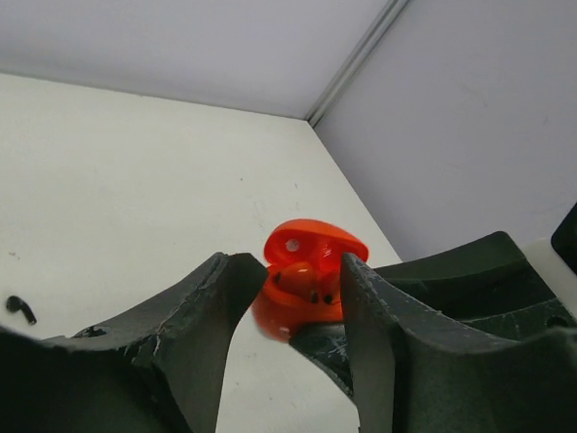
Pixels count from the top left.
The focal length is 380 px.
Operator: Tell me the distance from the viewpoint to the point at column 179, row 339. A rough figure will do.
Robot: I'd say 3 inches.
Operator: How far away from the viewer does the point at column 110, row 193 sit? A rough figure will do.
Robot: The depth is 19 inches.
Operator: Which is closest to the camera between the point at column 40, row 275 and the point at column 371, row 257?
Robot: The point at column 40, row 275 is nearer the lens.
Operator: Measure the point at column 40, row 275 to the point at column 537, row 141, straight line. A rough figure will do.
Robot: Looks like 28 inches.
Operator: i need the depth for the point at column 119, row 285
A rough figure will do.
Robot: Approximately 16 inches.
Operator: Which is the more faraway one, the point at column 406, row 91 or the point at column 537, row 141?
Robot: The farther one is the point at column 406, row 91.
